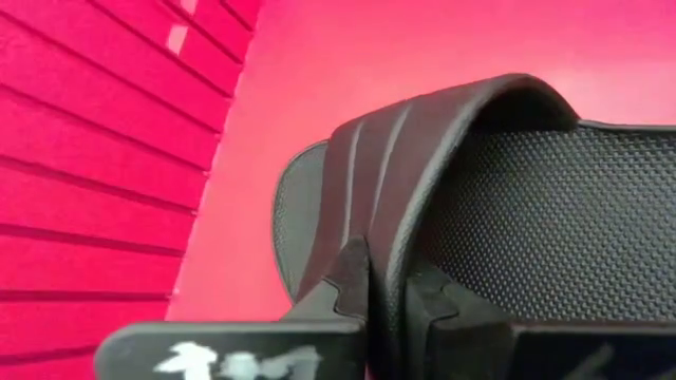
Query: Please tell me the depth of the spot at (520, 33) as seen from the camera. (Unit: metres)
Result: Depth: 0.191 metres.
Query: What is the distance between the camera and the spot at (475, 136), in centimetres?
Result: Its depth is about 14.1 centimetres.
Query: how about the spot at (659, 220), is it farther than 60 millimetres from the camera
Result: yes
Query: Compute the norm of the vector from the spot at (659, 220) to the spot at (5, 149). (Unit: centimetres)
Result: ~27.7 centimetres
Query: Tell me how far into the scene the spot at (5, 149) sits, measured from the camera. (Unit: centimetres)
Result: I'd estimate 16.7 centimetres.
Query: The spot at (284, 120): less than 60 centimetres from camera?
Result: yes
